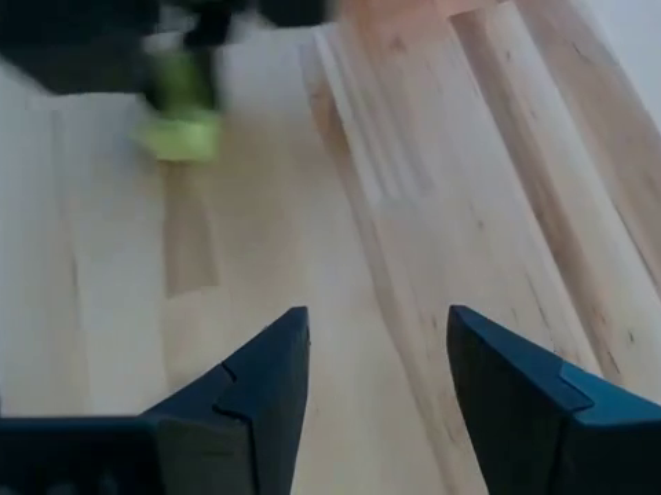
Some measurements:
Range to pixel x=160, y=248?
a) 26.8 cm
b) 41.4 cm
a
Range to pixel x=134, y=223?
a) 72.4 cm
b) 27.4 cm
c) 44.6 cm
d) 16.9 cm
b
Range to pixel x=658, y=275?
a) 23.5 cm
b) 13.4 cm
a
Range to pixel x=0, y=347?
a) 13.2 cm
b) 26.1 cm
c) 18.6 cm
b
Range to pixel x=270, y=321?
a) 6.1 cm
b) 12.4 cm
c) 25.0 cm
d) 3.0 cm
c
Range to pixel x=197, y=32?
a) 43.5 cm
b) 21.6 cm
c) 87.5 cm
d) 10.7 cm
b
